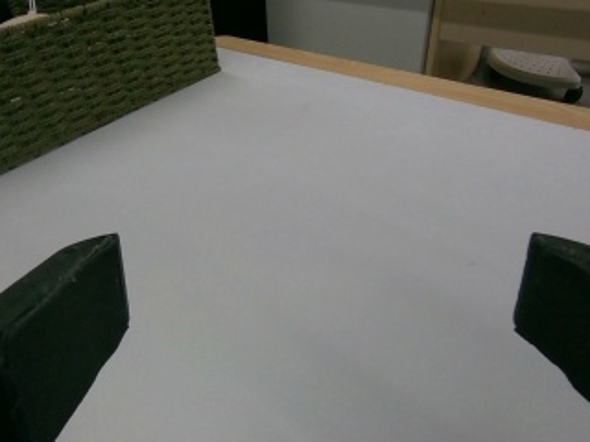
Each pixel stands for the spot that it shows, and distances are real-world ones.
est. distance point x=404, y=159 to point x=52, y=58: 0.350 metres.
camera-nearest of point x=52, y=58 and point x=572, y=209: Point x=572, y=209.
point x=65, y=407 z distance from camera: 0.068 metres.
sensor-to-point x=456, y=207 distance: 0.304 metres.
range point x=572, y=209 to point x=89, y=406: 0.339 metres.
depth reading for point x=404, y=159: 0.356 metres.
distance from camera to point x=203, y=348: 0.226 metres.
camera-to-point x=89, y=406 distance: 0.204 metres.
